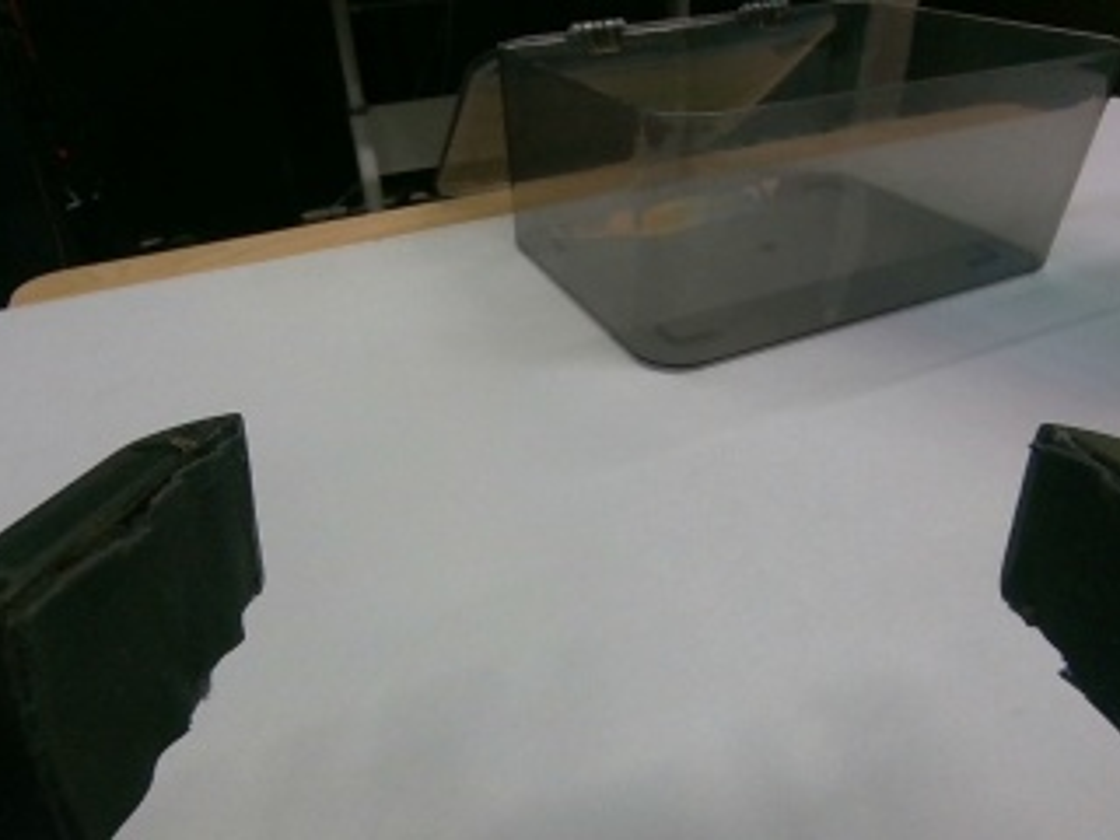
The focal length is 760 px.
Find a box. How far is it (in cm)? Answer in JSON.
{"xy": [799, 173], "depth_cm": 27.3}
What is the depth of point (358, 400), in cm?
29.7
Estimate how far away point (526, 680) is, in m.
0.192
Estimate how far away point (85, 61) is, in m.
1.456
